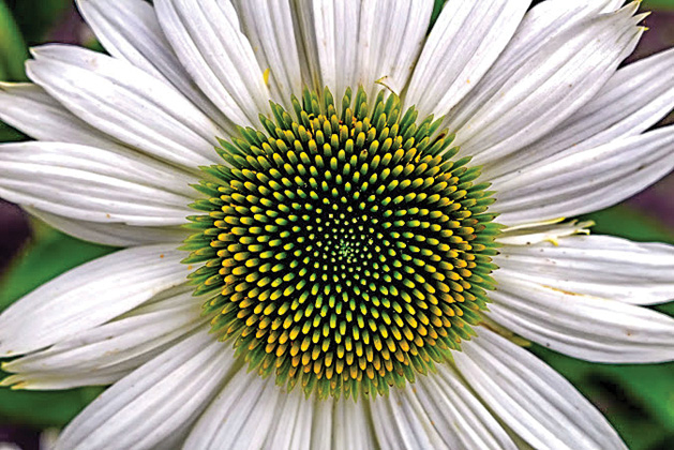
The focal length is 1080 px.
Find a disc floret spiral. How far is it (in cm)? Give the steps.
Pixel: (342, 245)
Edge pixels: (196, 188), (485, 293)
Apparent size = sqrt((485 - 196)**2 + (293 - 188)**2) = 307 px
True size ~ 3.3 cm
Depth = focal length * true size / apparent size = 1080 * 3.3 / 307 = 11.6 cm
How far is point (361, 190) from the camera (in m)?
0.12
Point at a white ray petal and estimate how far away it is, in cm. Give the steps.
Pixel: (125, 104)
Edge pixels: (33, 53), (218, 158)
Apparent size = sqrt((218 - 33)**2 + (158 - 53)**2) = 213 px
True size ~ 2.2 cm
Depth = focal length * true size / apparent size = 1080 * 2.2 / 213 = 11.2 cm
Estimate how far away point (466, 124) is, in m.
0.12
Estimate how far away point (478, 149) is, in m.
0.12
